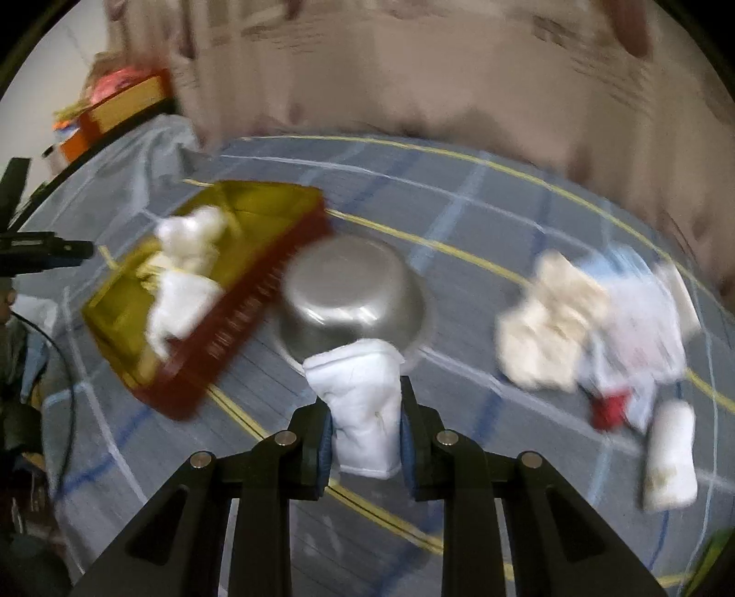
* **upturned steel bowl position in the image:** (354, 299)
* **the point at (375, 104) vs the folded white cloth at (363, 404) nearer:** The folded white cloth at (363, 404)
